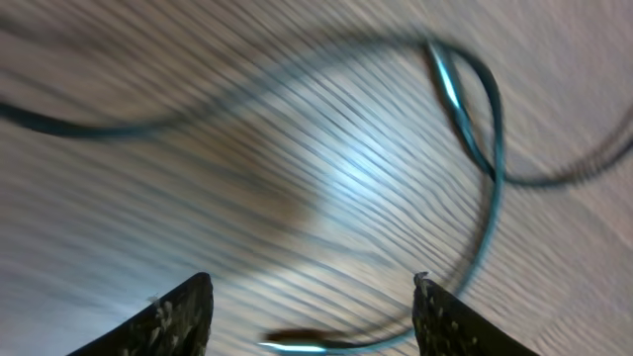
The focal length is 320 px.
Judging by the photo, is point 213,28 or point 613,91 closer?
point 213,28

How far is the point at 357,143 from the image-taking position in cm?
15.0

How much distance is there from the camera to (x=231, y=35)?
0.424 feet

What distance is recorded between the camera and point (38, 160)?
124mm

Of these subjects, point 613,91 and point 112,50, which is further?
point 613,91

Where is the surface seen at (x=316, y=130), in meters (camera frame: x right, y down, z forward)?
(0.000, -0.022, 0.145)

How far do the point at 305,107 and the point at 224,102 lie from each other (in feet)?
0.11

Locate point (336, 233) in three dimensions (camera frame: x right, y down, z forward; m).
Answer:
(0.009, 0.027, 0.158)

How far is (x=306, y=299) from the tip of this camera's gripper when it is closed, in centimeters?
7.3

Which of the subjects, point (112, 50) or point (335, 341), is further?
point (335, 341)

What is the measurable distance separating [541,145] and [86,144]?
0.722 feet

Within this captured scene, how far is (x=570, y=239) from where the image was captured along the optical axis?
0.19 metres

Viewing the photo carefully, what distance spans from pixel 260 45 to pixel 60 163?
3.64 inches

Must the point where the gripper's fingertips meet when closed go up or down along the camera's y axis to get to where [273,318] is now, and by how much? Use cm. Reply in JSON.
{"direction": "down", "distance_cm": 3.7}

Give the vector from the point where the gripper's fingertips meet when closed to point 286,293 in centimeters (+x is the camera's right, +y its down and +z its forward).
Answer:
(-1.5, 2.3, 6.4)

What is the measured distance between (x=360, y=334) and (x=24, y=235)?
16.2 centimetres

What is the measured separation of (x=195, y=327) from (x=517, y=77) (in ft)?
0.59

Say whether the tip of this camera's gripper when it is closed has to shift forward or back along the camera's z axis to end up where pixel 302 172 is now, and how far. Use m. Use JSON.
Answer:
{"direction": "forward", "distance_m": 0.053}

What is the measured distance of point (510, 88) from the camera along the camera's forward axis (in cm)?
16.3

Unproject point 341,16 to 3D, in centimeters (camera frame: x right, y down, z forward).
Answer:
(1.0, -7.0, 13.7)

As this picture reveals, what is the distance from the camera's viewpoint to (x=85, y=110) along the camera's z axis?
0.405ft

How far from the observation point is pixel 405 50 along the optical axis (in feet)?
0.48

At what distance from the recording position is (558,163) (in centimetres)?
18.0

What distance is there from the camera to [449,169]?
165mm

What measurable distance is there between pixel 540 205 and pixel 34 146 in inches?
9.72
